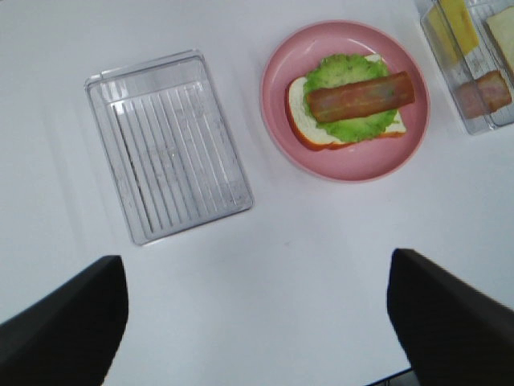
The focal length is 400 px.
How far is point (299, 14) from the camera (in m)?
0.531
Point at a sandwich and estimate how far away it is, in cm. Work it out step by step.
Pixel: (343, 104)
Edge pixels: (286, 111), (412, 86)
Size in the image = √((412 - 286)² + (111 - 86)²) = 128 px
Actual size ≈ 15.4 cm
Distance = focal length · actual size / size in the image = 400 · 15.4 / 128 = 48.1 cm
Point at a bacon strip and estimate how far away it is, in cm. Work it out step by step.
Pixel: (365, 98)
Edge pixels: (311, 109), (412, 88)
Size in the image = √((412 - 311)² + (109 - 88)²) = 103 px
Actual size ≈ 12.5 cm
Distance = focal length · actual size / size in the image = 400 · 12.5 / 103 = 48.5 cm
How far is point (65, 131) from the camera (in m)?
0.466
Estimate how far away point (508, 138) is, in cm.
52.5
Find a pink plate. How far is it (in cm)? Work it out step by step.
Pixel: (368, 160)
Edge pixels: (263, 74), (426, 128)
Size in the image = √((426 - 263)² + (128 - 74)²) = 172 px
Actual size ≈ 20.6 cm
Distance = focal length · actual size / size in the image = 400 · 20.6 / 172 = 47.9 cm
